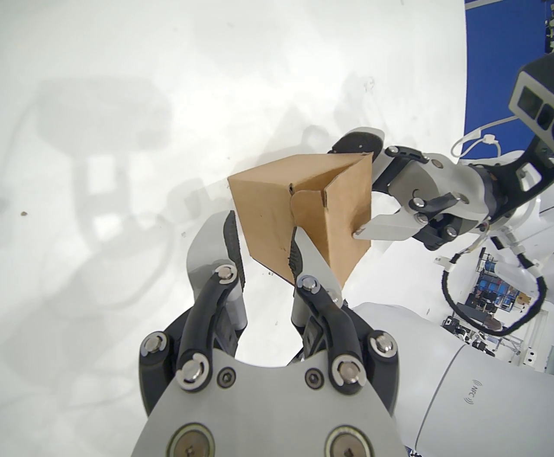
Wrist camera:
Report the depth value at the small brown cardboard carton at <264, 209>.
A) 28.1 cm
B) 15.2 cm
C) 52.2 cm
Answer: B)
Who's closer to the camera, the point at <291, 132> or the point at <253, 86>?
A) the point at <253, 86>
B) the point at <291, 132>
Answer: A)
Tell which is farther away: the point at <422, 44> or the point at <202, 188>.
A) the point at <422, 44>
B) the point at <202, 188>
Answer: A)
